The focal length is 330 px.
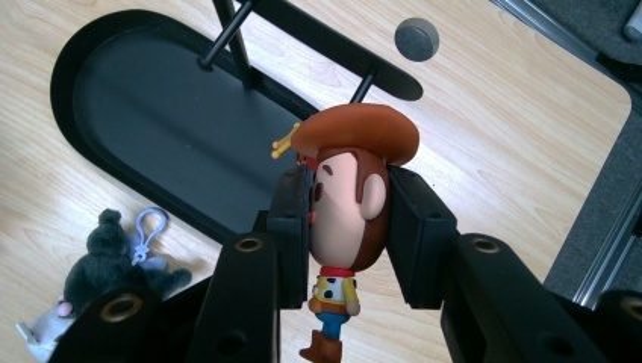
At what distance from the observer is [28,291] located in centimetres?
30.8

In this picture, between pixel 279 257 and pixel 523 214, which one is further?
pixel 523 214

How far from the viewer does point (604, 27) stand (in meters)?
1.094

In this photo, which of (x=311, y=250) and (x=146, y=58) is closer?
(x=311, y=250)

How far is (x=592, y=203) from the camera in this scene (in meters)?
1.034

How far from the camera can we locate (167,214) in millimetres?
321

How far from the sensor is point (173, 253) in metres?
0.320

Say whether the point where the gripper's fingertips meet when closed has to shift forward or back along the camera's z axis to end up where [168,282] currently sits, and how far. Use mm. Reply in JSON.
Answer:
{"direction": "forward", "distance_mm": 176}

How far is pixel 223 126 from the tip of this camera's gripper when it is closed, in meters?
0.248

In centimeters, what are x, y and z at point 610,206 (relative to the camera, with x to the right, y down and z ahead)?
(92.4, 8.0, 103.9)

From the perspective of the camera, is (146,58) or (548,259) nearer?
(146,58)

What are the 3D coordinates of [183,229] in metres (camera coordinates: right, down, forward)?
(-0.134, 0.047, 0.322)

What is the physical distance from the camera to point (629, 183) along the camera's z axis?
104.9 centimetres

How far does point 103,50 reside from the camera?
323 mm

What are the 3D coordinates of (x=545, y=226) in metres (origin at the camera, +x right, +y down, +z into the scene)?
(0.242, 0.048, 0.351)

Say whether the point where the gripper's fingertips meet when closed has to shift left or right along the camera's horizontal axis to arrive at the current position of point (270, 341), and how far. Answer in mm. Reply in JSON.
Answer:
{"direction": "left", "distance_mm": 16}

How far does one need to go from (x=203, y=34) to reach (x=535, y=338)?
14.24 inches

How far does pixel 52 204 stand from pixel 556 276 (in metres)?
1.244

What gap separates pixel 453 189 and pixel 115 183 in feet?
1.117

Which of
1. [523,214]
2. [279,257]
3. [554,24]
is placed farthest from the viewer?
[554,24]

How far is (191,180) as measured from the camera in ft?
1.061

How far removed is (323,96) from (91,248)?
0.255m

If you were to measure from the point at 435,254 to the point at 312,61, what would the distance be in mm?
301

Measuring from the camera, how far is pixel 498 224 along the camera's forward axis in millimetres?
347

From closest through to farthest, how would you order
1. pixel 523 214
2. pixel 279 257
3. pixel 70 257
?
1. pixel 279 257
2. pixel 70 257
3. pixel 523 214

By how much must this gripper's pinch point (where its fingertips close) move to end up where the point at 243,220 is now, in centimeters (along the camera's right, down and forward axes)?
(-8.5, 3.2, 21.3)

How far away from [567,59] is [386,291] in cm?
32.4
